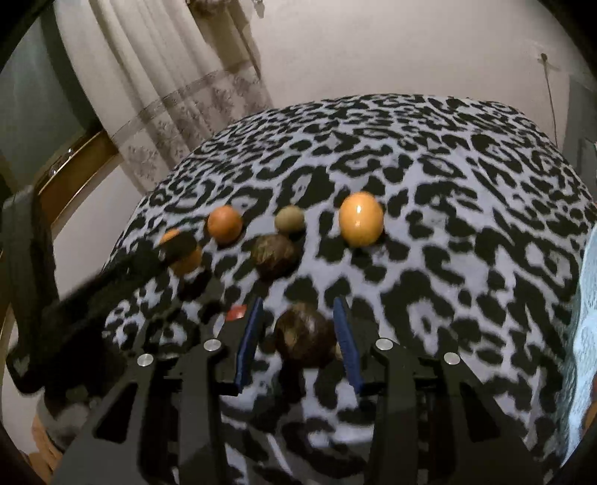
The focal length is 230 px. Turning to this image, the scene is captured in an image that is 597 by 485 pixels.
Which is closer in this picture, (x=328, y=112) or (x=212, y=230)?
(x=212, y=230)

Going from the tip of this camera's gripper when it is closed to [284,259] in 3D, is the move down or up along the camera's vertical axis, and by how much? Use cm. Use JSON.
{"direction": "up", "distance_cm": 2.5}

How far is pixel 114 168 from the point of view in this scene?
22.76 inches

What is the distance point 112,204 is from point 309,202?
2.434 feet

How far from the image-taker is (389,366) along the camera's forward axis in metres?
0.057

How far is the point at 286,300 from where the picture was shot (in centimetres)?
17.8

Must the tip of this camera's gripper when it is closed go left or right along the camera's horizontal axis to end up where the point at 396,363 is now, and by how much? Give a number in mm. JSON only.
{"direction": "right", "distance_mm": 29}

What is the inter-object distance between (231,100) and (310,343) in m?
0.992

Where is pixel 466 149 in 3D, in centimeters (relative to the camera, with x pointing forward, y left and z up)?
(20.9, -21.2, 11.9)

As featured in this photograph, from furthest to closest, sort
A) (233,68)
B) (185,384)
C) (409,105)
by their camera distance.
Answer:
(233,68), (409,105), (185,384)

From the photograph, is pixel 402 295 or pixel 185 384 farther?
pixel 402 295

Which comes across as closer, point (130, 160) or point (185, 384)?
point (185, 384)

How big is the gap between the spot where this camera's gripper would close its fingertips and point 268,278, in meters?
0.072

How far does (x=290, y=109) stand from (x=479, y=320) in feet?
1.602

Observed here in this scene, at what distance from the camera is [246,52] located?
0.858 metres

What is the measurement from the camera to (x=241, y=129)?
17.78 inches

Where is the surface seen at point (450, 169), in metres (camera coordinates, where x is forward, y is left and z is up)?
(0.196, -0.167, 0.081)

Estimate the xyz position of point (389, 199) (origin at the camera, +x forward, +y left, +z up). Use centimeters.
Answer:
(20.4, -9.0, 4.3)

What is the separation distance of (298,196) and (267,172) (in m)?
0.073

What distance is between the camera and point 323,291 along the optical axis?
17.4 cm

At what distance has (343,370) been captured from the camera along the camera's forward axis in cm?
13.1

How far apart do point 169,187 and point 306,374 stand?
0.388 metres

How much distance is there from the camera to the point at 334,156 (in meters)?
0.265

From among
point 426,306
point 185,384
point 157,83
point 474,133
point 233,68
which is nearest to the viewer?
point 185,384

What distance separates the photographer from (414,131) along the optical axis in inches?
10.26

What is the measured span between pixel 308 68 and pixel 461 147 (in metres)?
1.029

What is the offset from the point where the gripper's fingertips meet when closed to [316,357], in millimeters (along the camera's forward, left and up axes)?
(5, -12, -36)
